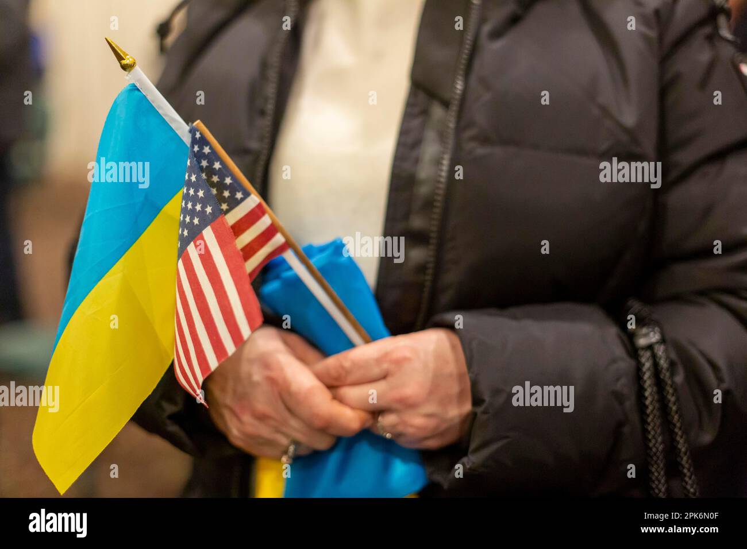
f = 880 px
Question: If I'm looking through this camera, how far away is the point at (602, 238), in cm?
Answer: 57.5 cm.

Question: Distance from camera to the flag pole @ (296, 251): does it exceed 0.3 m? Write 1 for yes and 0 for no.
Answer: 1

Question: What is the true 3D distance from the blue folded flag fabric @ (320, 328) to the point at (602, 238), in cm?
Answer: 19.3 cm.

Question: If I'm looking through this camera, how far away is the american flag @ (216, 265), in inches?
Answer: 20.2 in.

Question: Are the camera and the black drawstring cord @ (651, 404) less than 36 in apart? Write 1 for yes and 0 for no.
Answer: 1

